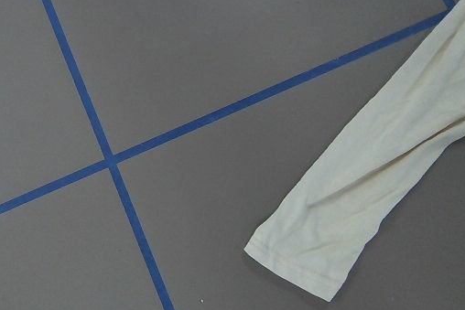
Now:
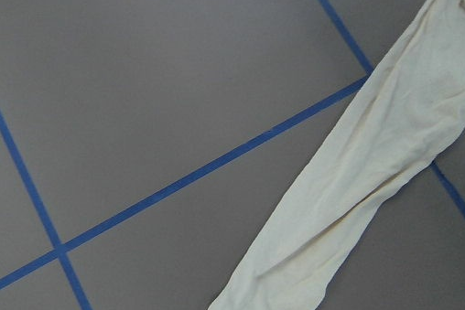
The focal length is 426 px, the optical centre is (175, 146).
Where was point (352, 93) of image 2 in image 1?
[430, 28]
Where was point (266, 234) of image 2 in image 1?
[323, 163]
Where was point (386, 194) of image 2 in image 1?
[456, 135]
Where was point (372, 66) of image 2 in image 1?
[454, 0]
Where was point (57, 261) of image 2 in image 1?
[107, 171]
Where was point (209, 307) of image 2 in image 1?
[256, 229]
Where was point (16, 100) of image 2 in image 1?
[77, 9]
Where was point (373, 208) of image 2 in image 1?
[440, 147]
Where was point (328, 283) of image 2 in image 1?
[382, 219]
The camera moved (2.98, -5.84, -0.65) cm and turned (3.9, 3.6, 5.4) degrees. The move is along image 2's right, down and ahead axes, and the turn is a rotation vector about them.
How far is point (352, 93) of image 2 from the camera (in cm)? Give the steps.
Same point in image 1: (430, 28)
Lens distortion: small
Corrected for the turn = (430, 28) rotated by (-3.9, -3.6, -5.4) degrees = (381, 41)
Disparity in y = 41 − 93 = -52 px
Pixels from centre = 41 − 146 = -105 px
Depth = (focal length × move down − pixels from centre × move ahead) ÷ disparity = (426 × (-5.84) − (-105) × (-0.65)) ÷ (-52) = (-2487.84 − 68.25) ÷ (-52) = -2556.09 ÷ (-52) = 49.2 cm
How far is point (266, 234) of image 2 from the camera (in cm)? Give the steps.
Same point in image 1: (323, 163)
Lens distortion: small
Corrected for the turn = (323, 163) rotated by (-3.9, -3.6, -5.4) degrees = (296, 179)
Disparity in y = 179 − 234 = -55 px
Pixels from centre = 179 − 146 = 33 px
Depth = (focal length × move down − pixels from centre × move ahead) ÷ disparity = (426 × (-5.84) − 33 × (-0.65)) ÷ (-55) = (-2487.84 − (-21.45)) ÷ (-55) = -2466.39 ÷ (-55) = 44.8 cm
